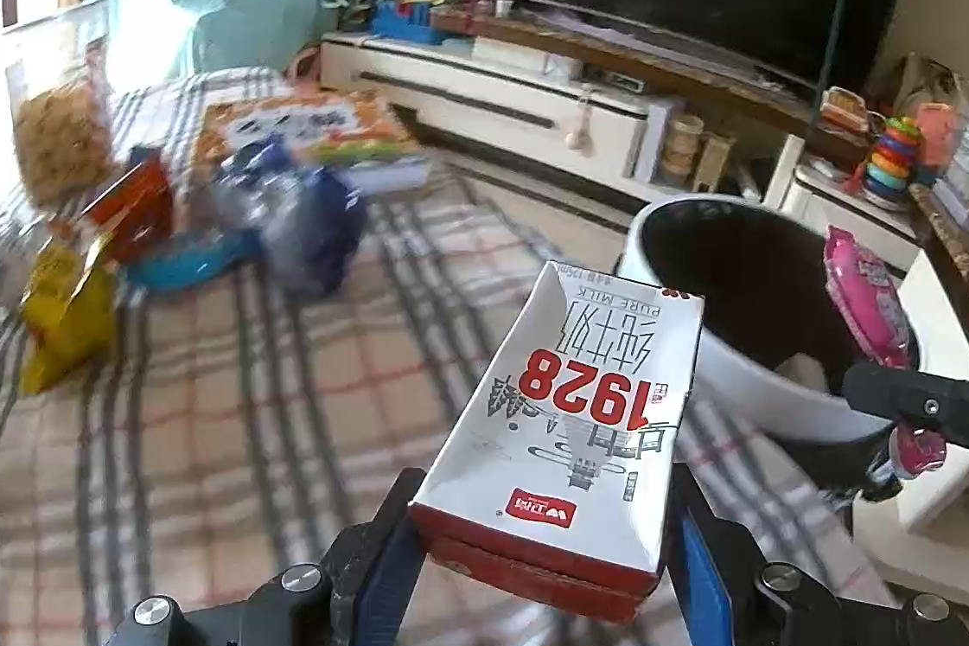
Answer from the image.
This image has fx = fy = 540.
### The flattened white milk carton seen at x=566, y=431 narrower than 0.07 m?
Yes.

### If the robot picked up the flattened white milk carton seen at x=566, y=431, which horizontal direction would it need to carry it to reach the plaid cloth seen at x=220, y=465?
Left.

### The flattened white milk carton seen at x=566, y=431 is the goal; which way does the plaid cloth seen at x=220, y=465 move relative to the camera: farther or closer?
Closer.

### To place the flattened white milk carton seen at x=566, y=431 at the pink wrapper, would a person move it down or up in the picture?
Up.

